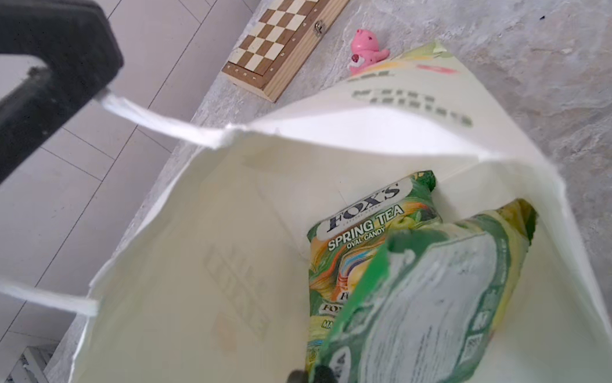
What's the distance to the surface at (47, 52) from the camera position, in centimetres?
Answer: 8.6 cm
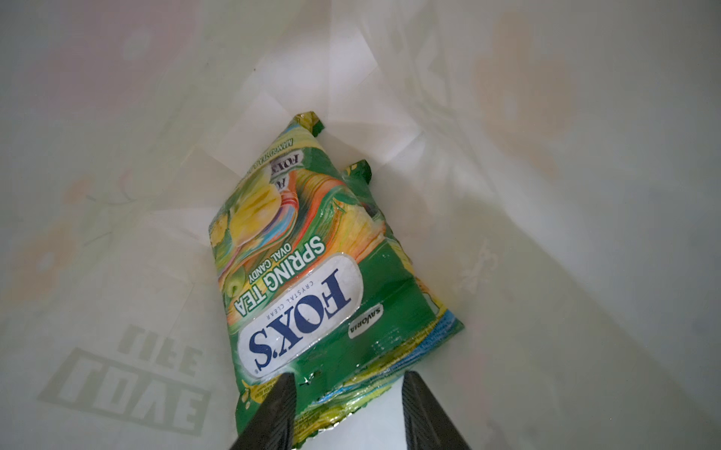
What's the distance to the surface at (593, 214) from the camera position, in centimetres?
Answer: 14.0 cm
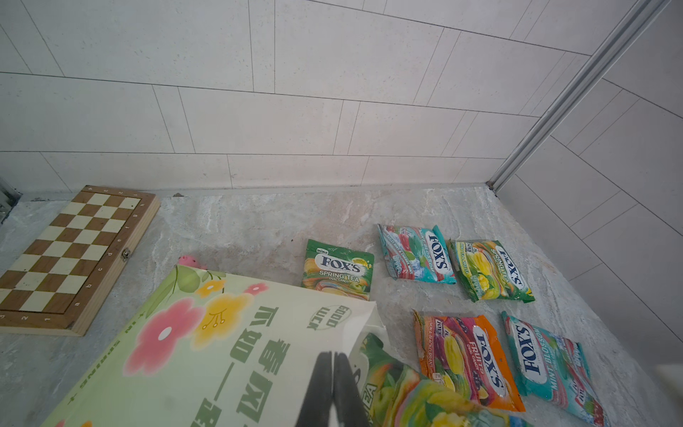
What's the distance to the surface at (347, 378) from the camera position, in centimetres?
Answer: 7.3 cm
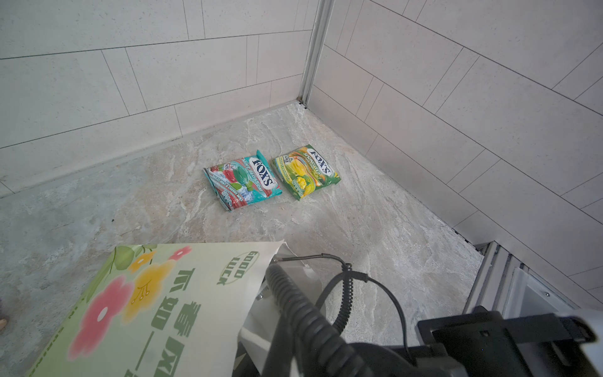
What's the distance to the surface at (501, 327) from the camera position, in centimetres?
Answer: 12.6 cm
